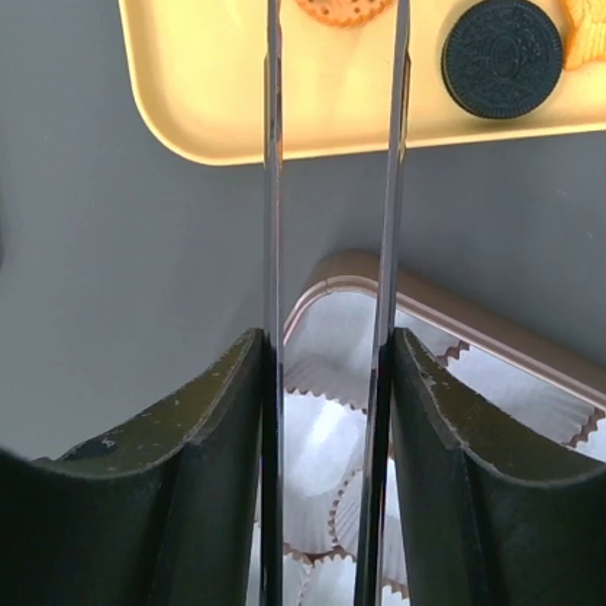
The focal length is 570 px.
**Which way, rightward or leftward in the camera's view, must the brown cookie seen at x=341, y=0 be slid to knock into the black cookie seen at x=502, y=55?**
Rightward.

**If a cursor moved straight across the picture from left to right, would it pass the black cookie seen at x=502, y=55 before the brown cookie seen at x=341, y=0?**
No.

